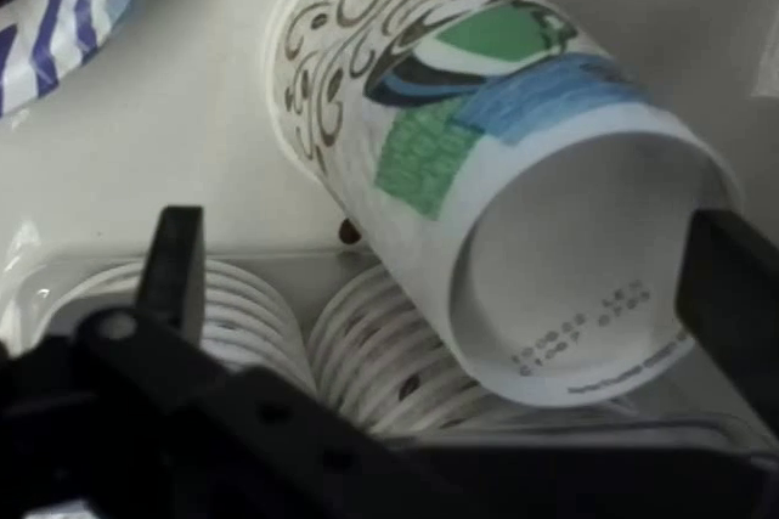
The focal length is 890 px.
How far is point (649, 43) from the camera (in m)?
0.29
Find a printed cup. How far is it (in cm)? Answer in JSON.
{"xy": [511, 171], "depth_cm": 15.4}
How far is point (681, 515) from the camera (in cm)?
8.6
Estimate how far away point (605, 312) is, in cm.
17.7
